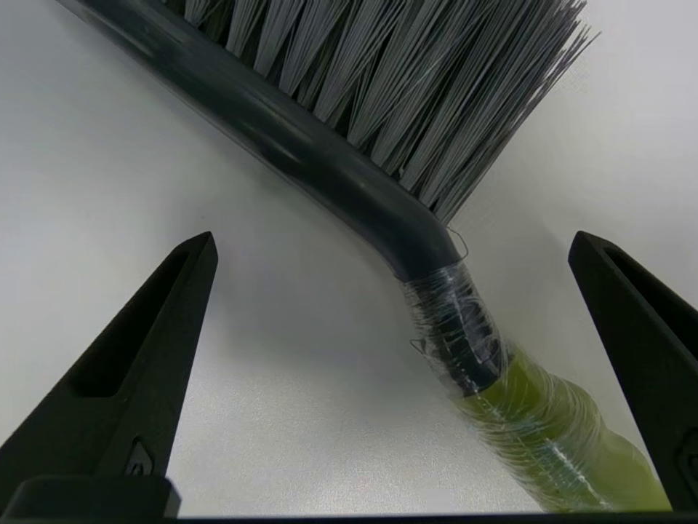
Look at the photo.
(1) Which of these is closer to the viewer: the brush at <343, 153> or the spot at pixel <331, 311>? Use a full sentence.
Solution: When the brush at <343, 153> and the spot at pixel <331, 311> are compared by distance to the camera, the closer is the brush at <343, 153>.
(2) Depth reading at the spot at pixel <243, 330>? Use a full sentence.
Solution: In this image, the depth of the spot at pixel <243, 330> is roughly 5.6 inches.
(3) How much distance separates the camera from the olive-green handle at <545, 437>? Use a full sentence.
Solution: The camera is separated from the olive-green handle at <545, 437> by 4.4 inches.
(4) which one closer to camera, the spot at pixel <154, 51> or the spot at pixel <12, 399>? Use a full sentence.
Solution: From the camera's viewpoint, the closer of the spot at pixel <154, 51> and the spot at pixel <12, 399> is the spot at pixel <154, 51>.
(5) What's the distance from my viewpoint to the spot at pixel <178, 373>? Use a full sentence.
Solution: The camera depth at the spot at pixel <178, 373> is 3.8 inches.
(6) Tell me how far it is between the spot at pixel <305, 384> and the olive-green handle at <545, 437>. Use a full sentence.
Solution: The spot at pixel <305, 384> and the olive-green handle at <545, 437> are 2.7 inches apart.
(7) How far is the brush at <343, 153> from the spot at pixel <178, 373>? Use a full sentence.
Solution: The 3D distance between the brush at <343, 153> and the spot at pixel <178, 373> comes to 2.2 inches.
